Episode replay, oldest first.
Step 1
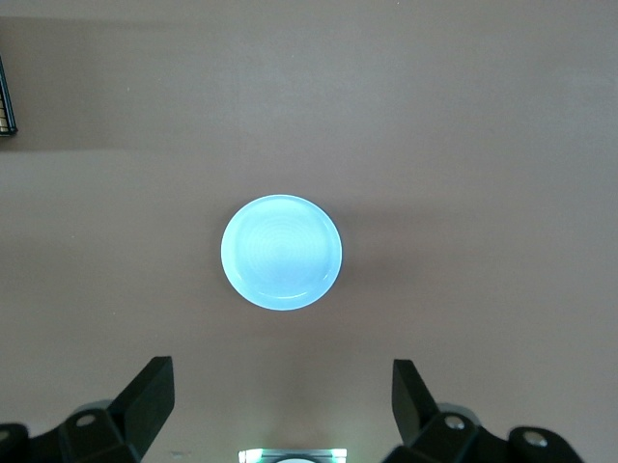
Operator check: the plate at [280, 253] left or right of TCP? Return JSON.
{"answer": "left"}
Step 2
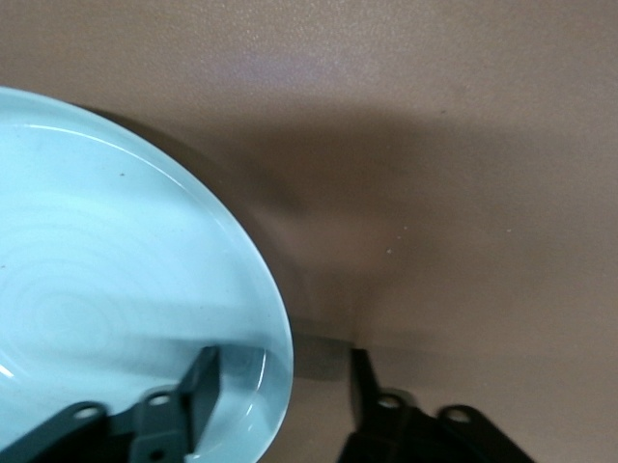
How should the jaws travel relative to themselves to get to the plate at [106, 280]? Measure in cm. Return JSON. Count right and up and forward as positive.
{"right_cm": -7.1, "up_cm": 4.2, "forward_cm": -1.0}
